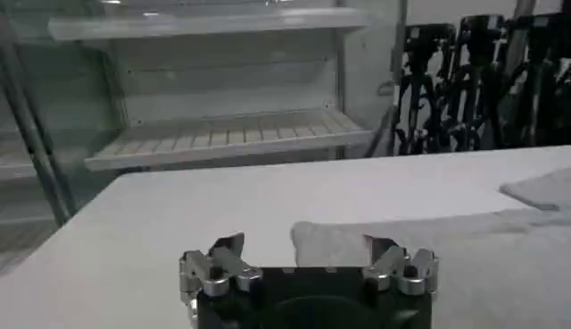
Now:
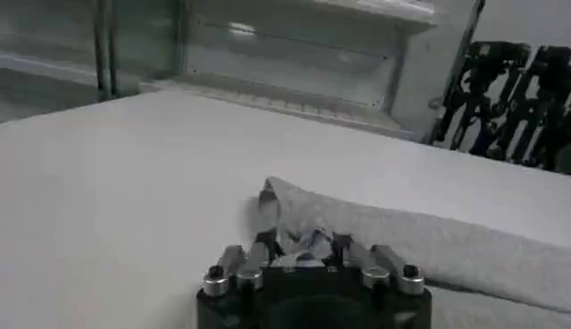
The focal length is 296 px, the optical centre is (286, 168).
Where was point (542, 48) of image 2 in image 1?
[463, 20]
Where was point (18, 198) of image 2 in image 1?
out of view
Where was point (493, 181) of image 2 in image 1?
[467, 184]
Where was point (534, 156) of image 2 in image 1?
[481, 114]
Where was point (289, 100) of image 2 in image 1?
[246, 128]
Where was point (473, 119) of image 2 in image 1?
[421, 102]
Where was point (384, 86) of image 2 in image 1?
[331, 86]
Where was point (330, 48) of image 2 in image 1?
[270, 64]
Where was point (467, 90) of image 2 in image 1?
[409, 73]
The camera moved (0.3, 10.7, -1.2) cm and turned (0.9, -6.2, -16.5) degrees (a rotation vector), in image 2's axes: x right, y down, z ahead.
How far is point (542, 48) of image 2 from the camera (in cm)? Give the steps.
Same point in image 1: (463, 20)
Lens distortion: small
Corrected for the turn = (463, 20) rotated by (-0.9, 6.2, 16.5) degrees = (546, 79)
Parallax in y = 79 - 48 = 31 px
Pixels from centre = 79 - 168 = -89 px
Depth = (focal length * move down - pixels from centre * move ahead) / parallax = (296 * 10.7 - (-89) * (-1.2)) / 31 = (3167.2 - 106.8) / 31 = 3060.4 / 31 = 98.7 cm
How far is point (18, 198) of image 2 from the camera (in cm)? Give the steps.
Same point in image 1: out of view, so can't triangulate
Depth ~ 22.2 cm
